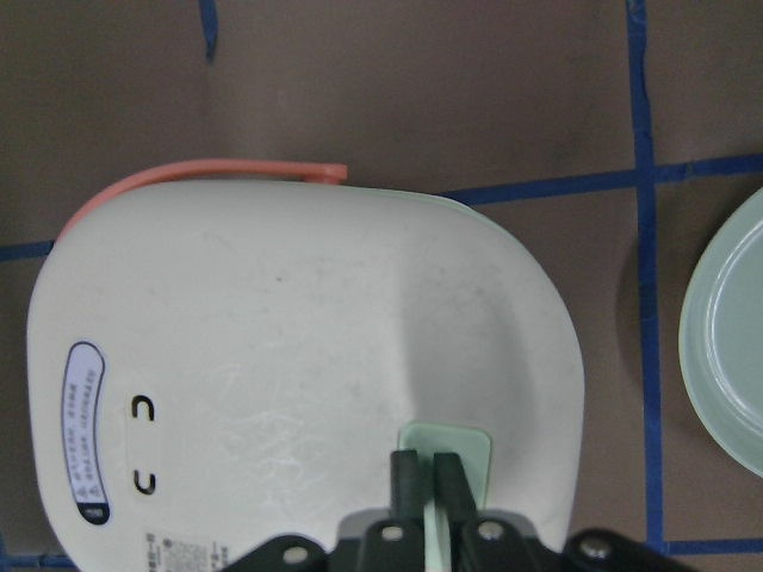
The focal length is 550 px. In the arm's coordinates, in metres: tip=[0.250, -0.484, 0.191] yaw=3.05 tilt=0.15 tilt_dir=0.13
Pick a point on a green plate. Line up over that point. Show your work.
Green plate: at (721, 315)
Spot straight below the gripper: (447, 340)
Offset right in the picture ≈ 0.155 m
Offset up in the picture ≈ 0.020 m
Picture right, in the arm's axes = (cos(yaw), sin(yaw)) = (cos(3.05), sin(3.05)) = (-0.996, 0.091)
Picture up, in the arm's axes = (-sin(yaw), cos(yaw)) = (-0.091, -0.996)
Move = offset right × picture right + offset up × picture up = 0.155 × (-0.996, 0.091) + 0.020 × (-0.091, -0.996) = (-0.156, -0.006) m
Goal = tip + move = (0.250, -0.484) + (-0.156, -0.006) = (0.094, -0.490) m
Distance to move = √((-0.156)² + (-0.006)²) = 0.156 m
Lined up to begin with (within 0.02 m)? 0.156 ≥ 0.02, so no
